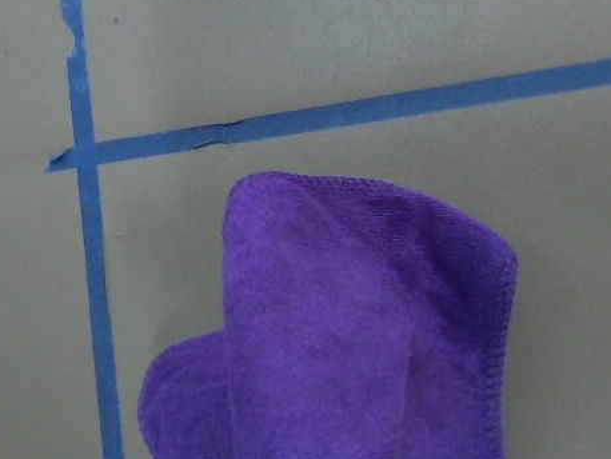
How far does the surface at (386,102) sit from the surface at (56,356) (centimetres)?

about 18.0 centimetres

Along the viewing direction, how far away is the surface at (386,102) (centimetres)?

about 25.3 centimetres

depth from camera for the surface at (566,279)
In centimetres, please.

about 24.3 centimetres

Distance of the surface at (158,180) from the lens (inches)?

about 10.4 inches

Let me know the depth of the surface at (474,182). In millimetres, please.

about 248 millimetres

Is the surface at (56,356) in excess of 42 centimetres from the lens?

no

